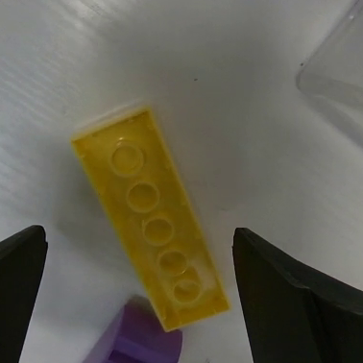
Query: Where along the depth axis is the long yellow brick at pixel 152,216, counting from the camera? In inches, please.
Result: 5.8 inches
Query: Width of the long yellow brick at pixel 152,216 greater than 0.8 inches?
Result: Yes
